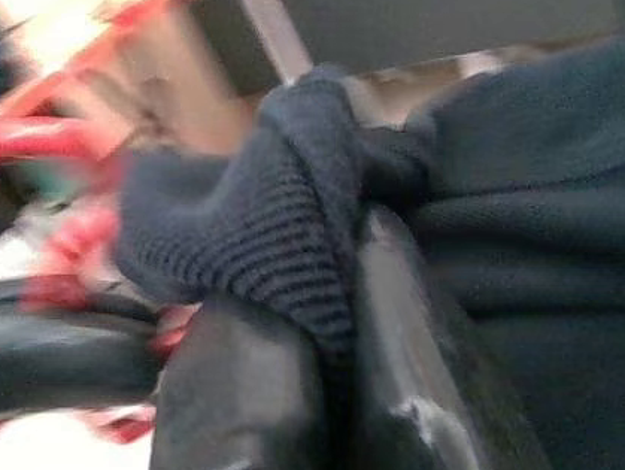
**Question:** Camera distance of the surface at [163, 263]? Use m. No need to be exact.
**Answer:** roughly 0.07 meters

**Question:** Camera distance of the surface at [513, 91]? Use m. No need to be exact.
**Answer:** roughly 0.11 meters

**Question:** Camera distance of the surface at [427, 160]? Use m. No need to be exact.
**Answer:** roughly 0.11 meters

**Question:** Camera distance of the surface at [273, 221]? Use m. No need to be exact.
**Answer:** roughly 0.06 meters

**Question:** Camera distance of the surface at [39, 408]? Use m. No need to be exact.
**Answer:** roughly 0.15 meters

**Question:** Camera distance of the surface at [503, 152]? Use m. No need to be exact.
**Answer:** roughly 0.10 meters

